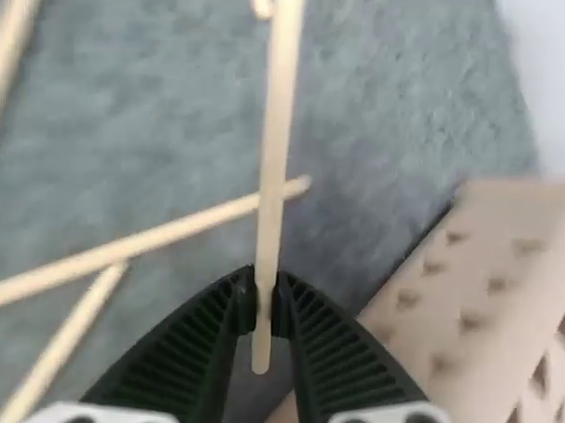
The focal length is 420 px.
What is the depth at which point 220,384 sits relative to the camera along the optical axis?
0.09m

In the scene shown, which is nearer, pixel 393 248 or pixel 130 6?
pixel 130 6

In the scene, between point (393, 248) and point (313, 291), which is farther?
point (393, 248)

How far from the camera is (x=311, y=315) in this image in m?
0.11

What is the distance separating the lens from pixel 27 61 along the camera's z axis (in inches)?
4.64

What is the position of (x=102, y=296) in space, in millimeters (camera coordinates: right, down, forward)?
(-54, 26, 129)

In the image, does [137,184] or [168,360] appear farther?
[137,184]

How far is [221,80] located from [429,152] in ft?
0.34

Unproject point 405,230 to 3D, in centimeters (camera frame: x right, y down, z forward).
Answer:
(5.6, 0.9, 19.1)

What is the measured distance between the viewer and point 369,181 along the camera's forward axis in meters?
0.18

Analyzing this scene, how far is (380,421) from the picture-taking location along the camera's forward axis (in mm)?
72

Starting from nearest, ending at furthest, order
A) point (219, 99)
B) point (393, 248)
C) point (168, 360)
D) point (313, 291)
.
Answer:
1. point (168, 360)
2. point (313, 291)
3. point (219, 99)
4. point (393, 248)

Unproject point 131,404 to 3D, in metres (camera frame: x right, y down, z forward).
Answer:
(-0.028, 0.036, 0.079)

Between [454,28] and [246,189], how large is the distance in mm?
134

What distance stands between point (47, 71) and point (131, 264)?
0.06m

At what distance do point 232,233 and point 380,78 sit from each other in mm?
93

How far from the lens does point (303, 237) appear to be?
0.539ft

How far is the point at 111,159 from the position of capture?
129 mm

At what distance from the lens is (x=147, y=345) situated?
0.304 feet

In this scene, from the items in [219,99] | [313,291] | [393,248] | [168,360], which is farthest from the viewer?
[393,248]

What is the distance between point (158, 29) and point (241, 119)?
3.8cm

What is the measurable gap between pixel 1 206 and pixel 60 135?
0.081ft

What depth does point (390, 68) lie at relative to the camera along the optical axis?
7.13 inches
